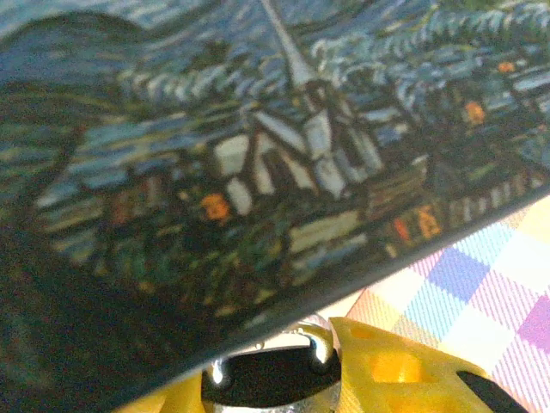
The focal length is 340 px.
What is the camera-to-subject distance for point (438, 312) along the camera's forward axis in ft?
2.193

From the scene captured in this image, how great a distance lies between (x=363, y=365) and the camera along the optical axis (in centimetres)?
6.6

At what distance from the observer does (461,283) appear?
66.7 cm

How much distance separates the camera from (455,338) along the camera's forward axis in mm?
641

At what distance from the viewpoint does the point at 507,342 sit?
60.3 cm

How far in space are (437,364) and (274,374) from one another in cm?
3.4

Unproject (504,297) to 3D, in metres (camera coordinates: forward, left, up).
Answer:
(0.628, -0.440, -0.168)

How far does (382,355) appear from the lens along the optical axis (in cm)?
7.0

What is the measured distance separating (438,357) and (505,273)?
71.4 cm

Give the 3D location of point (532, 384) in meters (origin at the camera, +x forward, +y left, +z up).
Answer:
(0.571, -0.447, -0.301)

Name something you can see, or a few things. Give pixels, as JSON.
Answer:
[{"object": "starry-night box", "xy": [258, 155]}]

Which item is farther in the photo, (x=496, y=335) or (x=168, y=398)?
(x=496, y=335)

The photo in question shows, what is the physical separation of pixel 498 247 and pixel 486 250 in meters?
0.022

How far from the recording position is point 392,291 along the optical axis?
0.721 metres

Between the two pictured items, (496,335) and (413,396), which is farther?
(496,335)

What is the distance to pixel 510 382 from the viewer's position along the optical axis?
22.99 inches

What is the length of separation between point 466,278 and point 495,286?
0.050 m
